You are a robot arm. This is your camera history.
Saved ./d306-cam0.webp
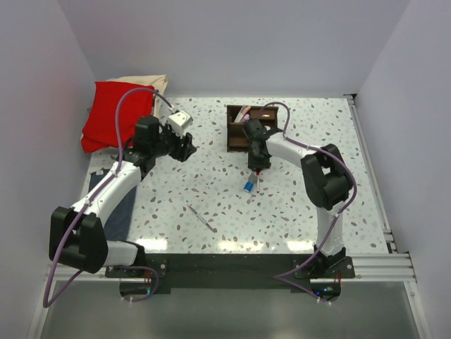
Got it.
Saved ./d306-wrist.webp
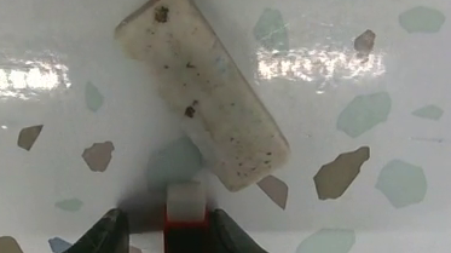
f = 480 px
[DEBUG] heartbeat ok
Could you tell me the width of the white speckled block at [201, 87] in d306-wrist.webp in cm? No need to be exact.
2cm
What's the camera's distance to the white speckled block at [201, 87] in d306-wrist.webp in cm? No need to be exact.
Looks like 12cm.
